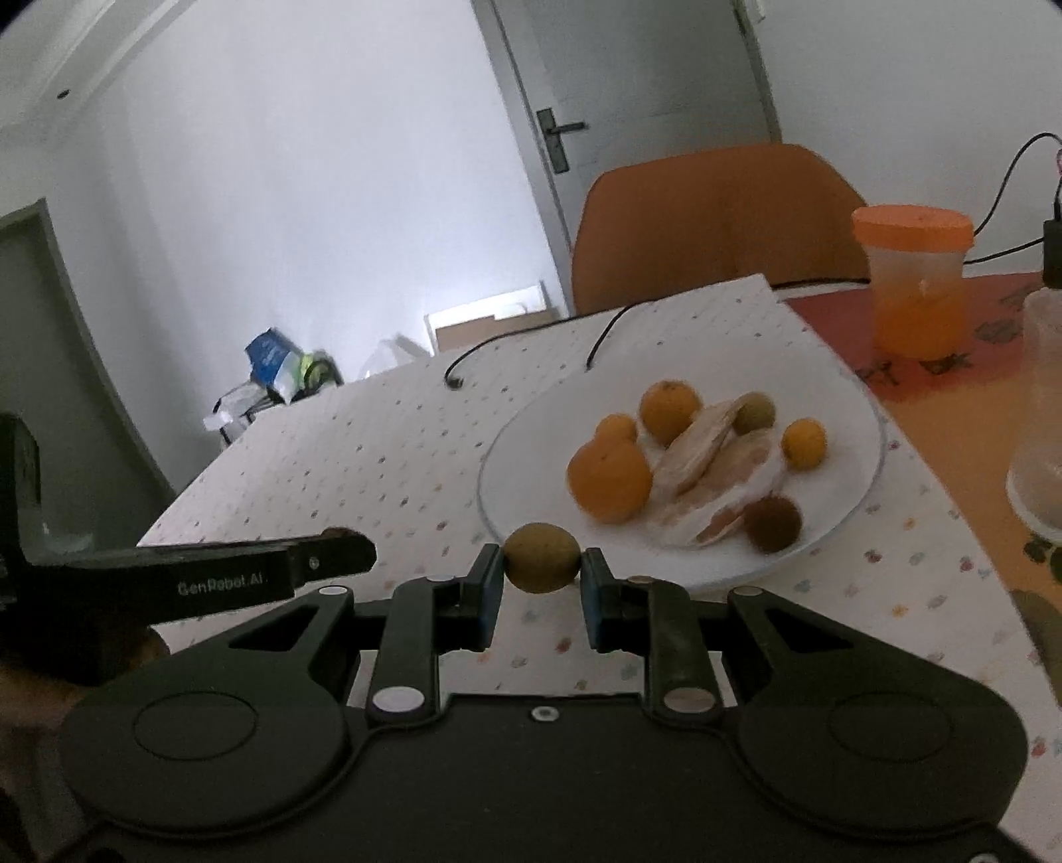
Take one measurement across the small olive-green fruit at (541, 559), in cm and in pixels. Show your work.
True size: about 2.0 cm
Edges: (541, 522), (541, 593)
Size in pixels = 593 - 522 = 71 px
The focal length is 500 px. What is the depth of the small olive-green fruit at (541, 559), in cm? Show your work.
Depth = focal length * true size / size in pixels = 500 * 2.0 / 71 = 14.1 cm
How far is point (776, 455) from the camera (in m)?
0.227
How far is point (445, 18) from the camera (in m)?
1.246
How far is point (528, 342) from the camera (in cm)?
54.5
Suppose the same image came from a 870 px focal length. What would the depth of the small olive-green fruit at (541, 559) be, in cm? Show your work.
Depth = focal length * true size / size in pixels = 870 * 2.0 / 71 = 24.5 cm
